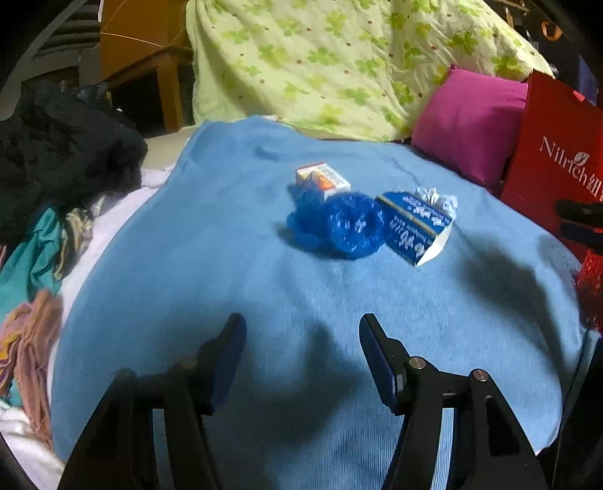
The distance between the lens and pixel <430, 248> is 21.2 cm.
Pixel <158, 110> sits 64.1 cm from the camera.
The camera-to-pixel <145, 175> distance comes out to 49.9 cm.
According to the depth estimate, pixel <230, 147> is 50.4 cm from the camera.
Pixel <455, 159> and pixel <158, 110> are 102.1 cm apart.
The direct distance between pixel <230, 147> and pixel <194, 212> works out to 27.2 cm.
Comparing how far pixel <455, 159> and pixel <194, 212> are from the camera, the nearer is pixel <194, 212>.
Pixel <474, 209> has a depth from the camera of 31.1 cm.
